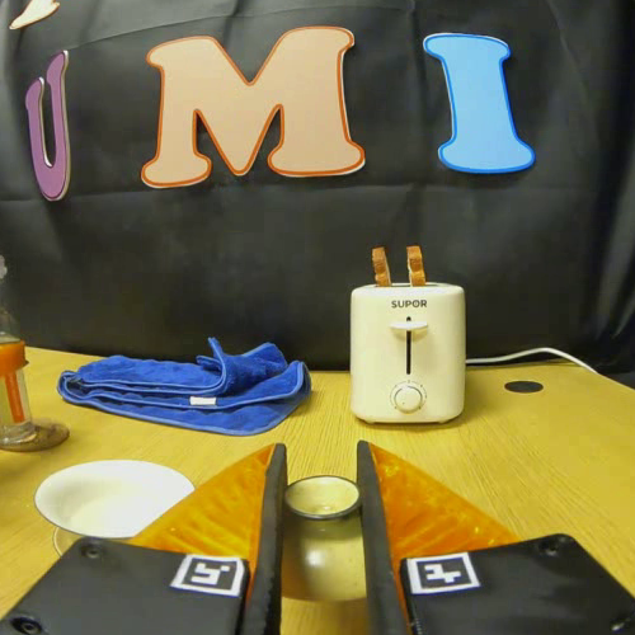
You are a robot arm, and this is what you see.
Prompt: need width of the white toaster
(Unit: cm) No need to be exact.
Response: Roughly 12 cm.

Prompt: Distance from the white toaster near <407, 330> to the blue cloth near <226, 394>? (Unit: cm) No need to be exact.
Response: Roughly 26 cm.

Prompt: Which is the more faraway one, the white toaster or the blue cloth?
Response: The blue cloth.

